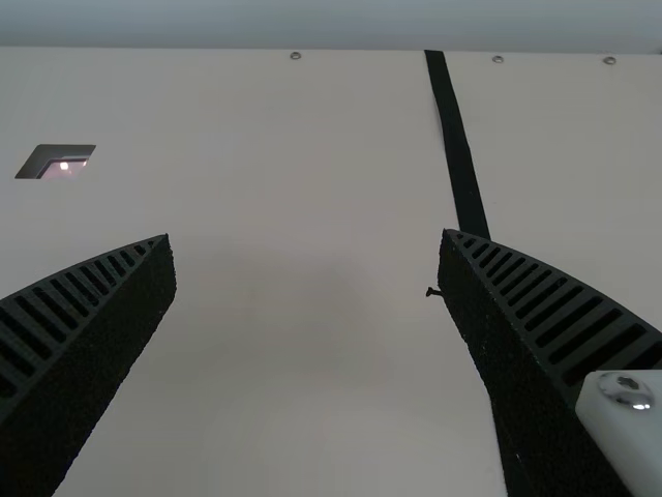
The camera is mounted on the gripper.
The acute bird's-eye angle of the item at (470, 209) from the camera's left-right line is 88 degrees.
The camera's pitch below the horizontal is 53 degrees.
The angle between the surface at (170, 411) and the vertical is 90 degrees.
